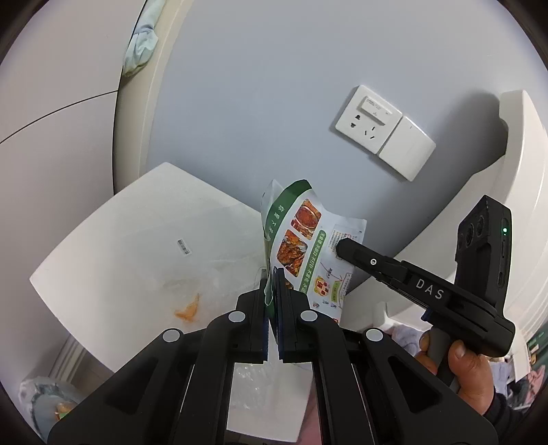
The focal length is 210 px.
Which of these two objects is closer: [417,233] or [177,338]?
[177,338]

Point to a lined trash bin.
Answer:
[48,404]

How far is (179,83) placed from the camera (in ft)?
0.940

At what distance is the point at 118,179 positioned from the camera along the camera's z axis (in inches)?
14.76

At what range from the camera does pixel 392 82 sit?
0.231 meters

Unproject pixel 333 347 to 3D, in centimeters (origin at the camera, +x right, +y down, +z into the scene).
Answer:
(1.9, 3.9, 5.9)

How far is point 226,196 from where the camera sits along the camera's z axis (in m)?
0.370

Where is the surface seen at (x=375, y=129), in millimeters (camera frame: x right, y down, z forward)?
(159, -155, 277)

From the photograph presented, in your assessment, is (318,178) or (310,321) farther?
(318,178)

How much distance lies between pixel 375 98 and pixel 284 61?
0.494ft

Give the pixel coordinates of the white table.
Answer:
(113,240)

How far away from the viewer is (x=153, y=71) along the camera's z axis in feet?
0.828

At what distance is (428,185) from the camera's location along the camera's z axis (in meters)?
0.305

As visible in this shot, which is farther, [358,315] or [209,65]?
[358,315]

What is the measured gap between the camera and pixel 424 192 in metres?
0.313

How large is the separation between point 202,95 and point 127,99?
167 mm

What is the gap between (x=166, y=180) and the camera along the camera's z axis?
1.079ft

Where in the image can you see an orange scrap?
(188, 310)

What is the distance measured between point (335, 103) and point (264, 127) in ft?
0.398

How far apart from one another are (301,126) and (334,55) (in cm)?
13.5
